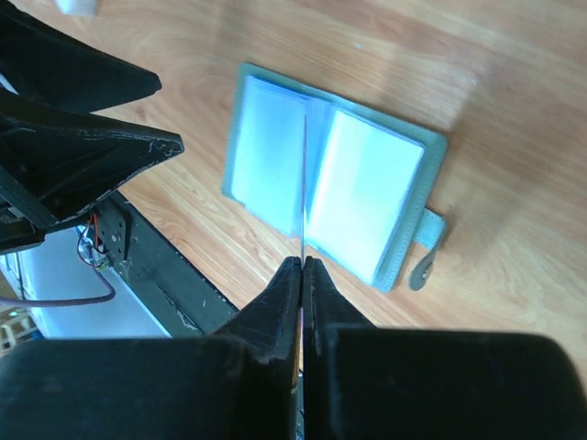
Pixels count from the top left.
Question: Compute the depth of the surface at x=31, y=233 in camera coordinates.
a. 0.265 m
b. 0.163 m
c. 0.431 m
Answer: c

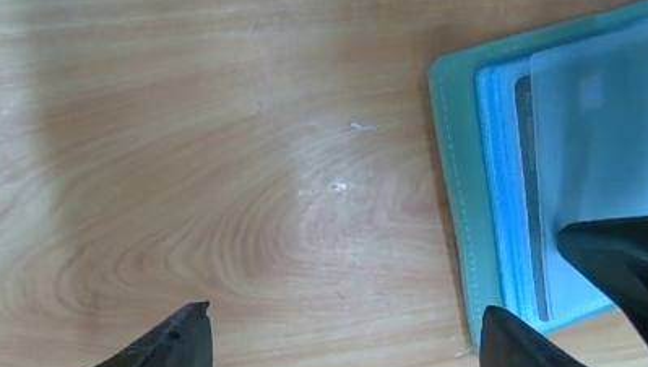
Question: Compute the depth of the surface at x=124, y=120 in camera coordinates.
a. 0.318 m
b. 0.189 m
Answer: b

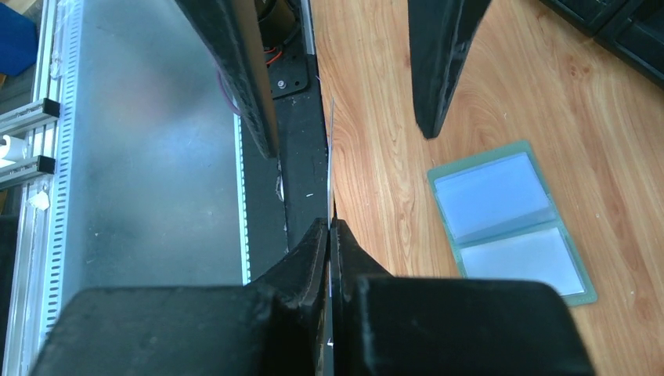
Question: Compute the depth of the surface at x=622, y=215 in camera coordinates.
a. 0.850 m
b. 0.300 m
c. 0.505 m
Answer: b

